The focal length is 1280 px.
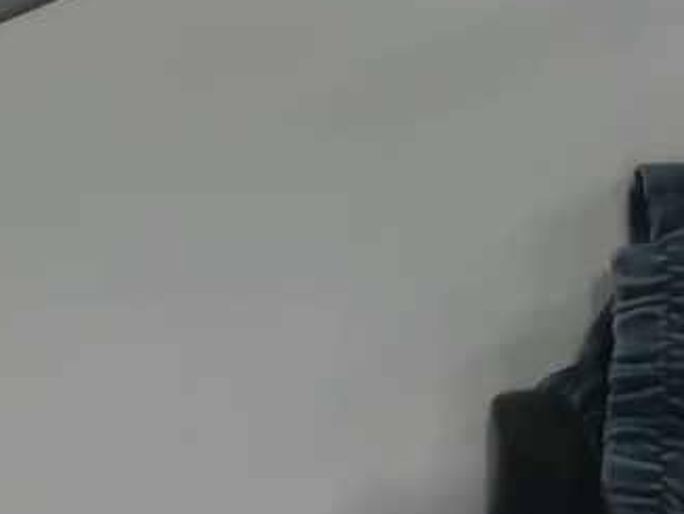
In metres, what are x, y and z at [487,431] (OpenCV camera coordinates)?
(0.047, 0.057, 0.423)

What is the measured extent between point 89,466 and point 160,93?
148mm

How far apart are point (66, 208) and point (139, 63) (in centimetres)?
6.6

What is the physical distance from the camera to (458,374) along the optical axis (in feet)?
1.42

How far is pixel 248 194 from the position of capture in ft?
1.56

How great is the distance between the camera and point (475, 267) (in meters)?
0.45

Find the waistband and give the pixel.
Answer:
(682,389)

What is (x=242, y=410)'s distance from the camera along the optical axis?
44.2 cm

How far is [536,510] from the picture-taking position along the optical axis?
0.10 metres

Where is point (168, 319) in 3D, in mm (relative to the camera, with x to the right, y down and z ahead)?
(-62, 23, 461)

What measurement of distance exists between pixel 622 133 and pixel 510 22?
62 mm

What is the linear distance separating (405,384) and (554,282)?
0.06 m

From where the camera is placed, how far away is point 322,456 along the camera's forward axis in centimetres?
43.0

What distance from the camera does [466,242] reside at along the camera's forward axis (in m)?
0.45

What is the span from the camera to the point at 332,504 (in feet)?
1.39
